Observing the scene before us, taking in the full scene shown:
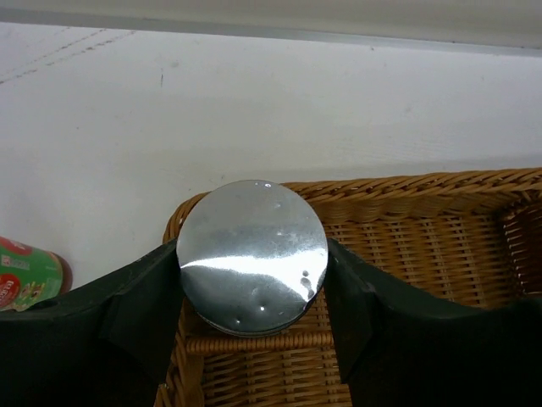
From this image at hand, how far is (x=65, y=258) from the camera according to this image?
0.285 m

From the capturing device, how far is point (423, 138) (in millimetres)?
317

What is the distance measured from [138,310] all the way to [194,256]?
0.097 feet

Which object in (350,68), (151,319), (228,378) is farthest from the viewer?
(350,68)

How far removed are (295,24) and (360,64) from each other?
3.50 inches

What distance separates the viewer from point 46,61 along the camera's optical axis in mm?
360

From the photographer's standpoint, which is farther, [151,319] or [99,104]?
[99,104]

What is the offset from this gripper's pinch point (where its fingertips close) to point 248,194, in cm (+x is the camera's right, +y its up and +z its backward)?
(-0.2, 2.2, 2.1)

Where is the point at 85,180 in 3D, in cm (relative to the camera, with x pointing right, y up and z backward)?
(-17.0, 2.6, -30.9)

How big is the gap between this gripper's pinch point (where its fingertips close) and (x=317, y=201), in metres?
0.100

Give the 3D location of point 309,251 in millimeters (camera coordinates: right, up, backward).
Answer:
(16, -16, -119)

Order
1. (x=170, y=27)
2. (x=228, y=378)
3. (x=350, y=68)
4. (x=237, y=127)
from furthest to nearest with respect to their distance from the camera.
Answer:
(x=170, y=27), (x=350, y=68), (x=237, y=127), (x=228, y=378)

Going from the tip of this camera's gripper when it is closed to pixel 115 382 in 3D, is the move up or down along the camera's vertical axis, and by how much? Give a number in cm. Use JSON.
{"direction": "down", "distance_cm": 2.6}

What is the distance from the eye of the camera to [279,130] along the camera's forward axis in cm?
32.3

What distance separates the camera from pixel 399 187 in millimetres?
239

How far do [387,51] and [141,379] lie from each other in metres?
0.380

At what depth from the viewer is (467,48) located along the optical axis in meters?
0.357

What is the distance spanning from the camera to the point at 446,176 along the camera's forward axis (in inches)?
9.35

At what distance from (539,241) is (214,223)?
9.92 inches

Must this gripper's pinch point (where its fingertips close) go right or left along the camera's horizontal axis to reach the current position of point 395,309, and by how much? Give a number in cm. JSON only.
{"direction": "right", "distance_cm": 3.1}

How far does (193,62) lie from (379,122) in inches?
8.11

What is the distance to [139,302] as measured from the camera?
3.71 inches

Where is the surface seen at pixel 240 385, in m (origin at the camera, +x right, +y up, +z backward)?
(-0.018, -0.132, -0.244)

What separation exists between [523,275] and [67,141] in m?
0.422

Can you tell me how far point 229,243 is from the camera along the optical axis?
12.0 centimetres

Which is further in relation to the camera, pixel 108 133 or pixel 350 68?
pixel 350 68
